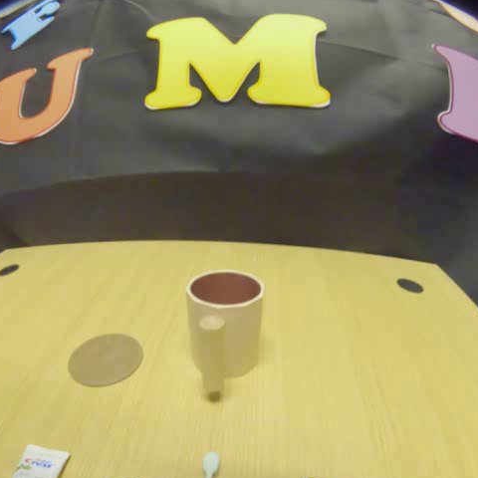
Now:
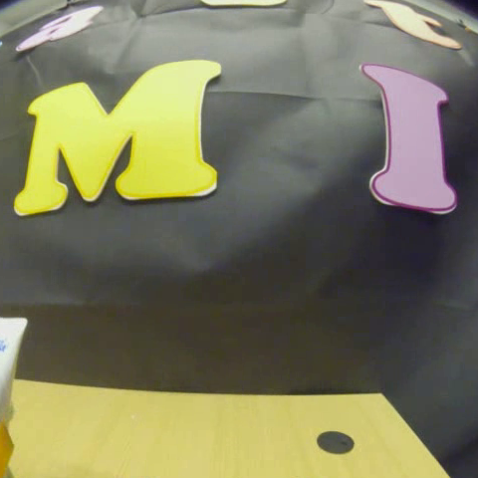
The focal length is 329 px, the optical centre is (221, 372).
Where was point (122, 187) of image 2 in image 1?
[253, 94]
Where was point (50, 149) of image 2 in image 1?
[180, 63]
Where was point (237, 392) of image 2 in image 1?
[333, 248]
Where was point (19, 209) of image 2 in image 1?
[150, 104]
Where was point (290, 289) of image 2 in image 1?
[378, 177]
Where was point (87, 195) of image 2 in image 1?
[221, 97]
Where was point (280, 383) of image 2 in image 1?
[365, 244]
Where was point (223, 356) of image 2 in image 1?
[326, 219]
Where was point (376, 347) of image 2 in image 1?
[435, 227]
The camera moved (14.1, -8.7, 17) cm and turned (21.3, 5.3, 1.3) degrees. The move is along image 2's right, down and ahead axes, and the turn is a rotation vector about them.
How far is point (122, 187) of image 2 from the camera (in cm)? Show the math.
Same point in image 1: (253, 94)
Lens distortion: too large to triangulate
Estimated depth ≈ 37.8 cm
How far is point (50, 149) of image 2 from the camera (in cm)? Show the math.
Same point in image 1: (180, 63)
Lens distortion: too large to triangulate
Estimated depth ≈ 34.5 cm
